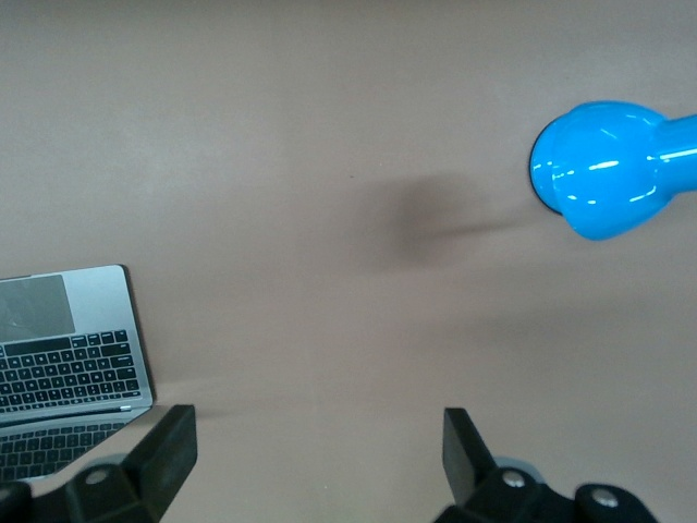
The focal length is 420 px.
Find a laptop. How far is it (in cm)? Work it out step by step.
Position in the image: (73, 369)
Endpoints: (76, 270), (76, 458)
Span in the image = 458 - 270 = 188 px
True span ~ 26.8 cm
Depth = focal length * true span / span in the image = 420 * 26.8 / 188 = 59.9 cm
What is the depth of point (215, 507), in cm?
64.3
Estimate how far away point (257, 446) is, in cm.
62.8
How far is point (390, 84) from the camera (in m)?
0.551
